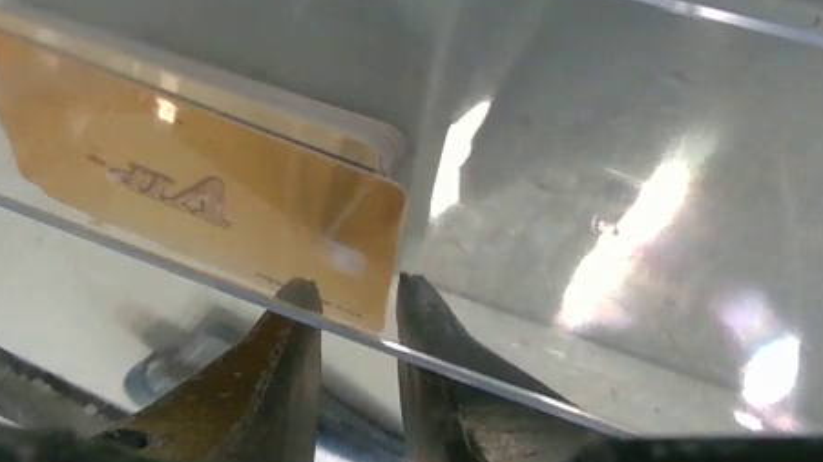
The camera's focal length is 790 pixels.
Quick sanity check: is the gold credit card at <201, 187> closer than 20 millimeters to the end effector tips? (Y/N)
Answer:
N
